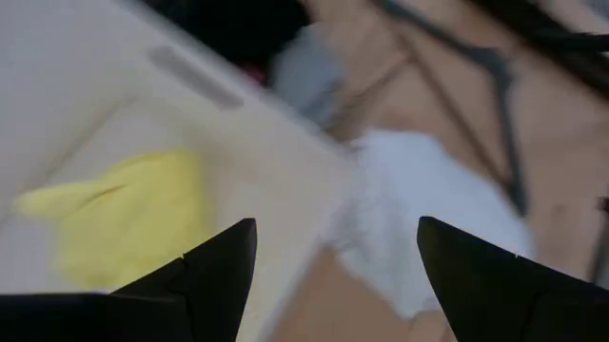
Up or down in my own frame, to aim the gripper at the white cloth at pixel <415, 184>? Down.
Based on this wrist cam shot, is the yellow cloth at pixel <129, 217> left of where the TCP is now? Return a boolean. True
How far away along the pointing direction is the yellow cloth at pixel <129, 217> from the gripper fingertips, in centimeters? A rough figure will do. Around 19 cm.
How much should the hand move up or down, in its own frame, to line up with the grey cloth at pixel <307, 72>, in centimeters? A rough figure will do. Up by 4 cm.
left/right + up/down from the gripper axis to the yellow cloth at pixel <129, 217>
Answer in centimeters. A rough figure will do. Left by 20 cm, down by 10 cm.
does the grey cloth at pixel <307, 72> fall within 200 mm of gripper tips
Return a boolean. False
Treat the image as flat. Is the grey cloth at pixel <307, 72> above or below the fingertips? Above.
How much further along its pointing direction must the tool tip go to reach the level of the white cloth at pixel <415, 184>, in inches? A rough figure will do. Around 11 in.
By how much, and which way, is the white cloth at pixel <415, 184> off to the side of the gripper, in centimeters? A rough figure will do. Right by 13 cm.
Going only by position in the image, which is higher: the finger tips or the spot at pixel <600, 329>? The finger tips.
